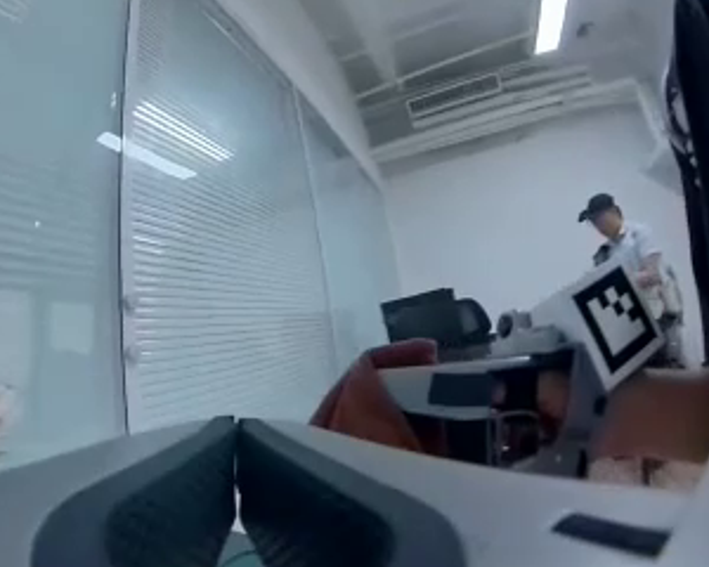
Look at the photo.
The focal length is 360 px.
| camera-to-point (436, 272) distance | 3.77m |
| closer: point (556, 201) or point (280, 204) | point (280, 204) |
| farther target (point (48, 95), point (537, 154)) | point (537, 154) |
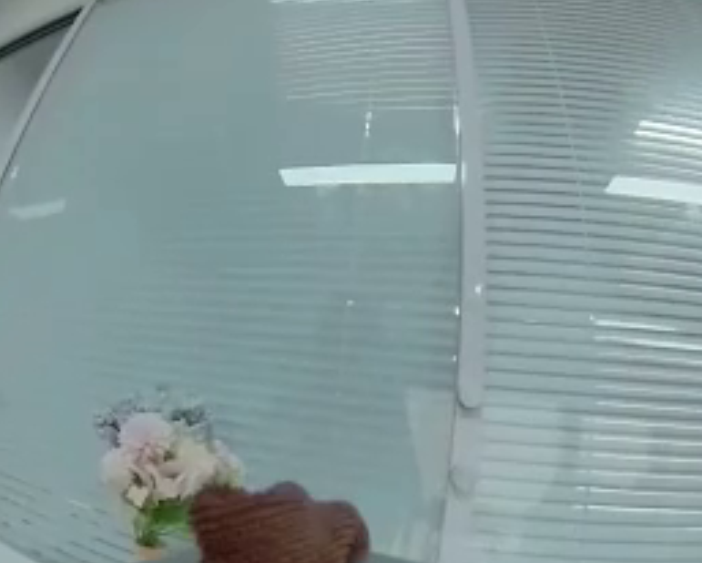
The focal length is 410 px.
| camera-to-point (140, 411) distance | 0.41m |
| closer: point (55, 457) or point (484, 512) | point (484, 512) |
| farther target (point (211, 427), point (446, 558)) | point (211, 427) |
